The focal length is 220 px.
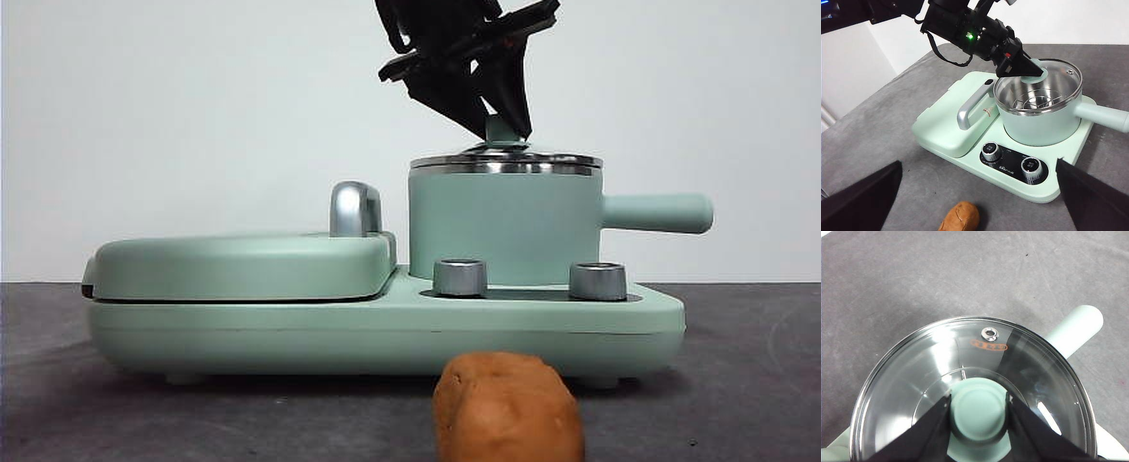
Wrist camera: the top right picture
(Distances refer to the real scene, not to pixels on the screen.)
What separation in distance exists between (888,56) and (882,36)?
0.153 m

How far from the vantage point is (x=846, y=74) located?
125.8 cm

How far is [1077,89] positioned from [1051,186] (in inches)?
6.34

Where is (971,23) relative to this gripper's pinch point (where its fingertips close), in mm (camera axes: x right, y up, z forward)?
(-12, 169, 209)

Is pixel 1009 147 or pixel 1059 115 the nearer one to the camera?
pixel 1059 115

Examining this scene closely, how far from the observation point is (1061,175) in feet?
0.374

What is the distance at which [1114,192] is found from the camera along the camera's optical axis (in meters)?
0.084

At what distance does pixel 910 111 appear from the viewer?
72.3cm

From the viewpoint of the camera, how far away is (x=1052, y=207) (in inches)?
14.67

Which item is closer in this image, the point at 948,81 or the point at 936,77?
the point at 948,81

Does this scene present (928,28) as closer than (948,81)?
Yes

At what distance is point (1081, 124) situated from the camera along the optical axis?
41.4 centimetres

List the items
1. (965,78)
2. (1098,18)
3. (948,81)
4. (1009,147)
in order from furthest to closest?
(948,81)
(1098,18)
(965,78)
(1009,147)

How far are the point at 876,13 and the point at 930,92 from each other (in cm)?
47.4

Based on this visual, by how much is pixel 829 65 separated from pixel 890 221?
1.088 m

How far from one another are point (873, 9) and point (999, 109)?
0.250 meters

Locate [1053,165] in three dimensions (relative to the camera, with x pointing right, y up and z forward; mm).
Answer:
(126, -86, 369)

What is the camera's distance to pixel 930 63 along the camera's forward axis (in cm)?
97.1

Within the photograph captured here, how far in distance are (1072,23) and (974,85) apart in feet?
1.346

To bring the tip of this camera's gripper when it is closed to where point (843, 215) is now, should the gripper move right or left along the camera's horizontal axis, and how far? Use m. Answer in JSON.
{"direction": "left", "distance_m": 0.049}

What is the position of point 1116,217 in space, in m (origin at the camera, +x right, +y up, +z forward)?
(0.048, -0.036, 0.076)

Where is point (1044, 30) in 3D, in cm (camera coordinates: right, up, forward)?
(23.4, 30.1, 77.3)

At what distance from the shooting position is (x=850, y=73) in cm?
127.5

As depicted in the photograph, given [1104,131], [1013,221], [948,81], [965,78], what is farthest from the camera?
[948,81]

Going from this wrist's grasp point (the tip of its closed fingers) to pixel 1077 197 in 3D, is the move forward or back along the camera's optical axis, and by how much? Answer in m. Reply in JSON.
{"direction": "back", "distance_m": 0.024}

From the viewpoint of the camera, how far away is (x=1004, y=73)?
378mm

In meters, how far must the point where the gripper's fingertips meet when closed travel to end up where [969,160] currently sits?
0.313
